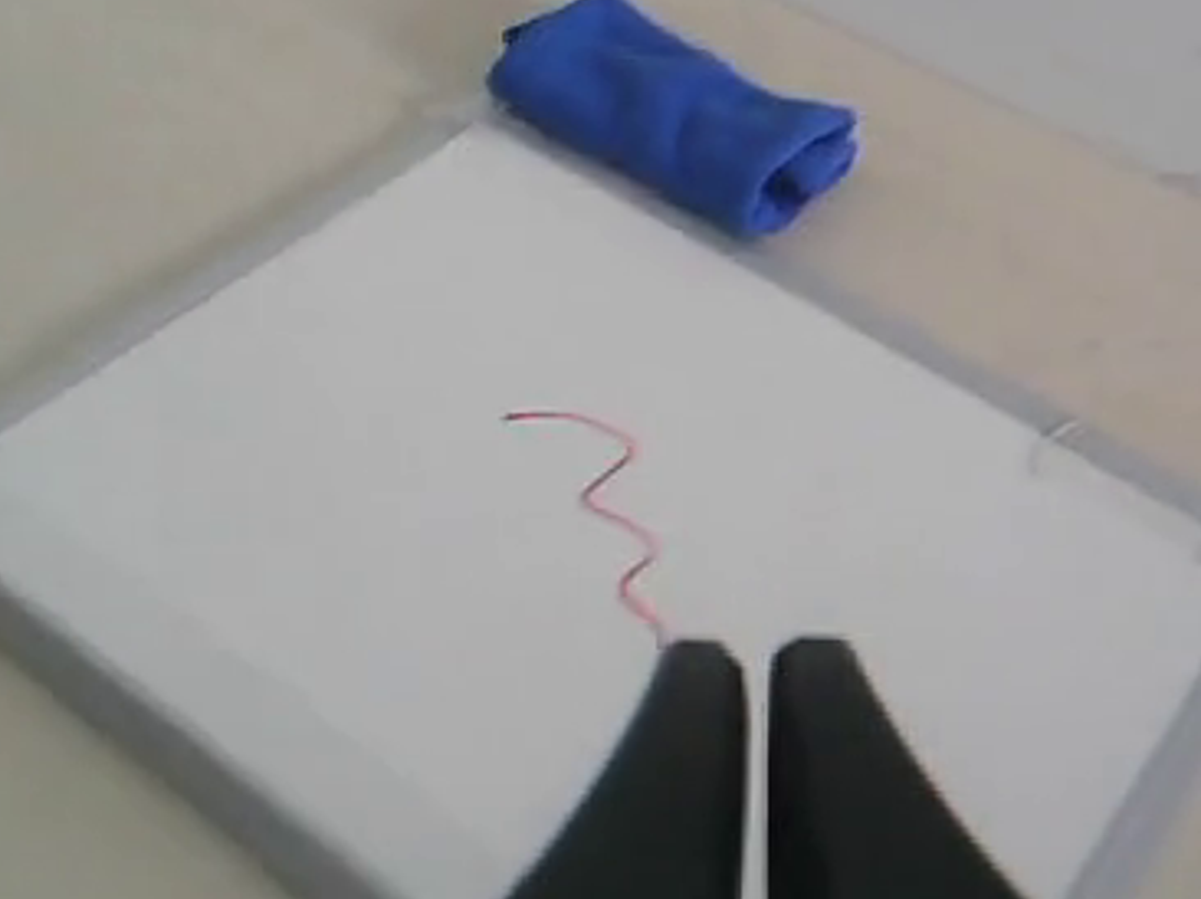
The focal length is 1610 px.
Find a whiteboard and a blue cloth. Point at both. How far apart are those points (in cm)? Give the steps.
Whiteboard: pixel (280, 516), depth ≈ 54.0 cm
Blue cloth: pixel (739, 155), depth ≈ 65.9 cm
Offset in the image plane ≈ 20.0 cm
Depth offset = 65.9 − 54.0 = 11.9 cm
Distance = √(offset in the image plane² + depth offset²) = √(20.0² + 11.9²) = 23.3 cm
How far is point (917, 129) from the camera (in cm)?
74.5
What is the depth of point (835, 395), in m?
0.611
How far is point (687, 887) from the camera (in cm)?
8.2
